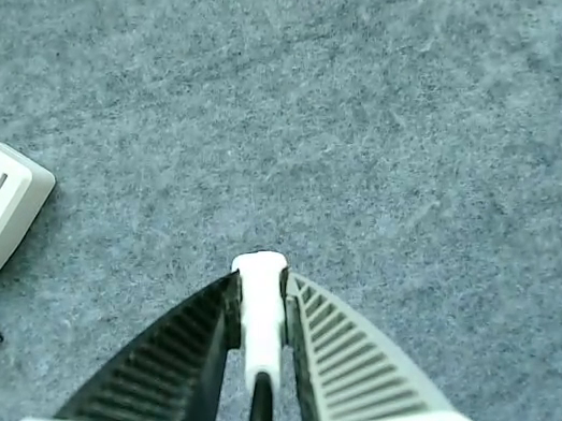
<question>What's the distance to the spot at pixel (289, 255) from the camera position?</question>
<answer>19.4 cm</answer>
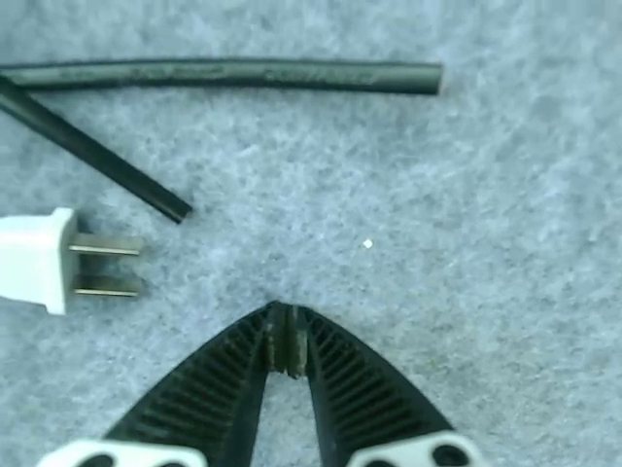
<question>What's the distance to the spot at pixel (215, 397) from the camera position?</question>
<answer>8.7 cm</answer>
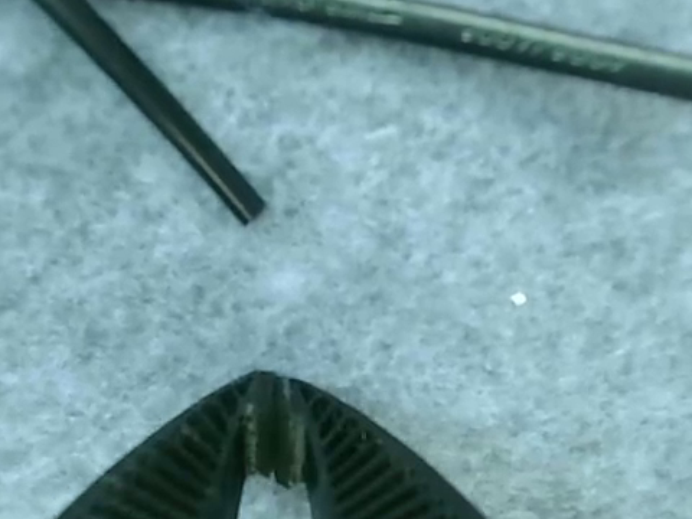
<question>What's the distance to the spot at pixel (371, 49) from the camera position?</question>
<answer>8.9 cm</answer>
